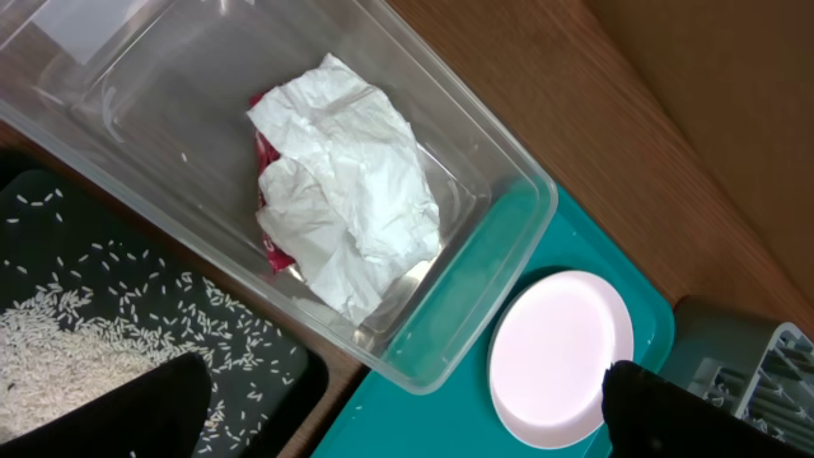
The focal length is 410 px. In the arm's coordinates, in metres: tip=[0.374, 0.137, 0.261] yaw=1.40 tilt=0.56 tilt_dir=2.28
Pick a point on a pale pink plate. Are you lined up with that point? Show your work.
Pale pink plate: at (564, 335)
Going straight down, the gripper lands at: (294, 265)
Gap right in the picture: about 0.287 m
Gap up in the picture: about -0.091 m
Picture right, in the arm's axes = (cos(yaw), sin(yaw)) = (cos(1.40), sin(1.40)) = (0.170, 0.985)
Picture up, in the arm's axes = (-sin(yaw), cos(yaw)) = (-0.985, 0.170)
Move = gap right * picture right + gap up * picture up = 0.287 * (0.170, 0.985) + (-0.091) * (-0.985, 0.170) = (0.138, 0.267) m
Target = tip + move = (0.374, 0.137) + (0.138, 0.267) = (0.512, 0.404) m
Length of the move = sqrt(0.138^2 + 0.267^2) = 0.301 m
Lined up (within 0.02 m)? 0.301 >= 0.02, so no
